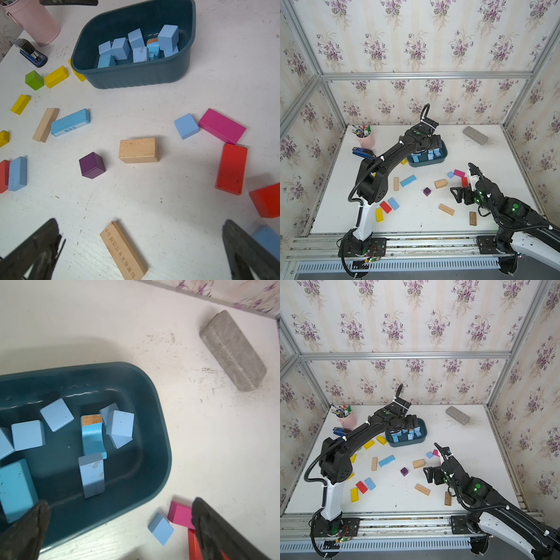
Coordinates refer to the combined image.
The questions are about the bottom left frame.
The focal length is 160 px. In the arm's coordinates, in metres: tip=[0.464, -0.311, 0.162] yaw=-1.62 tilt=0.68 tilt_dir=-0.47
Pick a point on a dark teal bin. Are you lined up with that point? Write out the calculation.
Dark teal bin: at (164, 435)
Spot straight below the gripper: (94, 473)
Offset right in the image ~ 0.088 m
Offset up in the image ~ 0.044 m
Image right, in the arm's axes = (cos(yaw), sin(yaw)) = (cos(-1.62), sin(-1.62)) = (-0.049, -0.999)
Image up, in the arm's axes = (-sin(yaw), cos(yaw)) = (0.999, -0.049)
Move = offset right * image right + offset up * image up = 0.088 * (-0.049, -0.999) + 0.044 * (0.999, -0.049) = (0.040, -0.090) m
Target = tip + move = (0.464, -0.311) + (0.040, -0.090) = (0.504, -0.401) m
Length of the move = sqrt(0.040**2 + (-0.090)**2) = 0.098 m
Lined up (within 0.02 m)? 0.098 >= 0.02, so no
